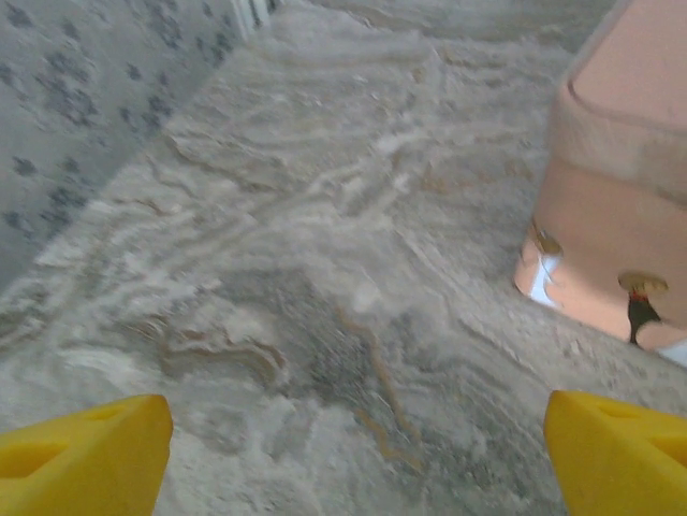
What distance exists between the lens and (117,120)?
33.2cm

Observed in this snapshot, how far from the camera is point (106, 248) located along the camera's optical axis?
22.1 cm

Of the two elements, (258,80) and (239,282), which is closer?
(239,282)

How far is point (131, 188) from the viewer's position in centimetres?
25.1

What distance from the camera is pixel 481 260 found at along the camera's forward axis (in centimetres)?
18.6

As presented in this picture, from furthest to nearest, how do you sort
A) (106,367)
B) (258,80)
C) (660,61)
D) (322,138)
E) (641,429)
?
(258,80)
(322,138)
(106,367)
(660,61)
(641,429)

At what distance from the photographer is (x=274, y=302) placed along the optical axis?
0.19 m

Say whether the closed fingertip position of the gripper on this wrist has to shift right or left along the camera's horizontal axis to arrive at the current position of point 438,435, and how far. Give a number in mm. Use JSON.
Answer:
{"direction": "right", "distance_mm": 31}

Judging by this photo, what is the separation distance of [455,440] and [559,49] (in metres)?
0.28

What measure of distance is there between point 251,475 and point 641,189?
14.5 cm

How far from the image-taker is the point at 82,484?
0.07 metres

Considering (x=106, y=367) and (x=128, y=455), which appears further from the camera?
(x=106, y=367)

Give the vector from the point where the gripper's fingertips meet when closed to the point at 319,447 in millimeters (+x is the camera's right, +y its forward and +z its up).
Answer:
(-10, 52, -31)

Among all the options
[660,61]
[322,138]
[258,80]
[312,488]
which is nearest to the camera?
[660,61]

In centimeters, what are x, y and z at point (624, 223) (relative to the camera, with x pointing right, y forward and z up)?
(7.9, 11.6, 1.0)

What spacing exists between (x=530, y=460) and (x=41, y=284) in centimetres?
23.1

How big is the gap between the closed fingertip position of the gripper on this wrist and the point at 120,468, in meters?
0.05

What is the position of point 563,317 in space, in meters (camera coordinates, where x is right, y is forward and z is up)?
(0.088, 0.165, -0.024)

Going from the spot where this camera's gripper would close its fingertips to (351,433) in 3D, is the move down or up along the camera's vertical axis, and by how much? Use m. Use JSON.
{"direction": "down", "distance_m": 0.027}

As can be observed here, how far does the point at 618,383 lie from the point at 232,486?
0.14 meters

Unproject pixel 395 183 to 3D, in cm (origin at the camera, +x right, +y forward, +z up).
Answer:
(2.9, 22.5, 4.0)

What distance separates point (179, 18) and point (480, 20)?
0.27m

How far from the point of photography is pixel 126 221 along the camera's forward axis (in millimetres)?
232

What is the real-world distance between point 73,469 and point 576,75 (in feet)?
0.47

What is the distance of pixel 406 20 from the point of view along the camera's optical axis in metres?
0.35

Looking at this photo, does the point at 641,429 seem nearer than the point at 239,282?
Yes

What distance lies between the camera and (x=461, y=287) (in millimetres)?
179
